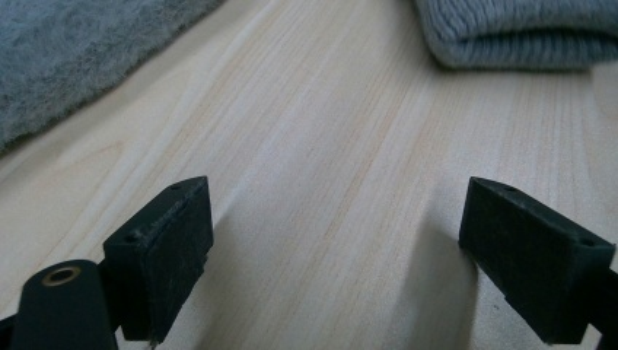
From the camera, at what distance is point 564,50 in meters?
0.131

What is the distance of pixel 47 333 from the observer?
0.154 ft

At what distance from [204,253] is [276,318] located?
0.098ft

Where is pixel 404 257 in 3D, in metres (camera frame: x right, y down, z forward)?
(0.032, 0.027, 0.103)

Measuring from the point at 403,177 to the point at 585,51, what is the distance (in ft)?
0.318

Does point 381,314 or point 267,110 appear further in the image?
point 267,110

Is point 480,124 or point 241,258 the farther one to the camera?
point 480,124

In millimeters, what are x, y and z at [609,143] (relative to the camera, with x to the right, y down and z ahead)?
(120, -12, 125)

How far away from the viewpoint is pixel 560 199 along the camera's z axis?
11.3 cm

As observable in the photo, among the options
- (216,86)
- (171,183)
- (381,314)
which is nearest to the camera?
(381,314)

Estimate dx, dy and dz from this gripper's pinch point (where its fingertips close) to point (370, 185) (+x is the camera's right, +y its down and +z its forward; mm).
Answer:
(12, -2, 3)

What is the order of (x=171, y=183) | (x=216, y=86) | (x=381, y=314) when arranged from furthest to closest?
(x=216, y=86) > (x=171, y=183) > (x=381, y=314)

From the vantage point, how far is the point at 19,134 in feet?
0.384

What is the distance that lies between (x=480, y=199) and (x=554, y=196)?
54 mm

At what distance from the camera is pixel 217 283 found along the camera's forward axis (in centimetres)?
9.9

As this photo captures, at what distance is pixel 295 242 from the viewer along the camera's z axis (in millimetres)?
105

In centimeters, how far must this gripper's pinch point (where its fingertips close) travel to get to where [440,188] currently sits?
3.8

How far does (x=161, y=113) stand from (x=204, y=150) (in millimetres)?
28

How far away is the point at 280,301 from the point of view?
9.7 cm

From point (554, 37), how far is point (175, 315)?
0.561ft

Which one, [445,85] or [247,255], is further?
[445,85]

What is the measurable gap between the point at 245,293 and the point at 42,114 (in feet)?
0.334

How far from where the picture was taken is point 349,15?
160mm

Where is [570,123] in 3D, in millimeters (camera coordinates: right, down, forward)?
(109, -21, 129)

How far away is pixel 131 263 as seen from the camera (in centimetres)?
6.0

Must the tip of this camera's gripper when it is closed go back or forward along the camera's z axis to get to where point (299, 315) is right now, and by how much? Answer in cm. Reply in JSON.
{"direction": "back", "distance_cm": 1.8}

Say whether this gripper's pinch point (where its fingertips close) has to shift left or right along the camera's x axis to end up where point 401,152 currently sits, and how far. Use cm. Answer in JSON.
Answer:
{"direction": "right", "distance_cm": 2.6}
